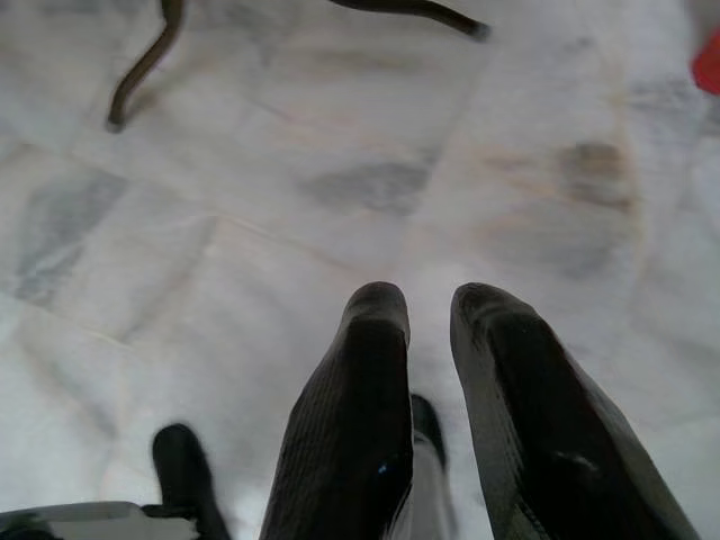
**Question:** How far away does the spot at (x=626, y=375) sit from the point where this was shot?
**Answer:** Maybe 591 mm.

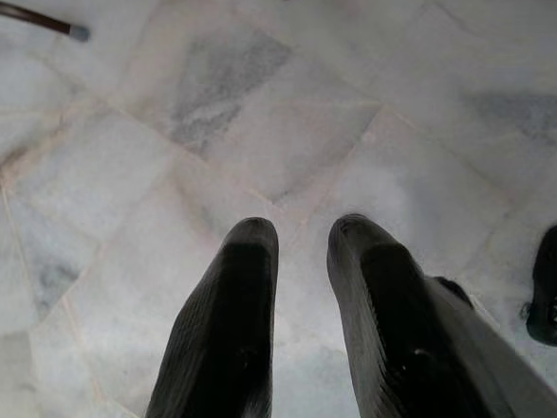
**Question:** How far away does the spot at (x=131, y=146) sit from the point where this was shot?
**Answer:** Maybe 703 mm.

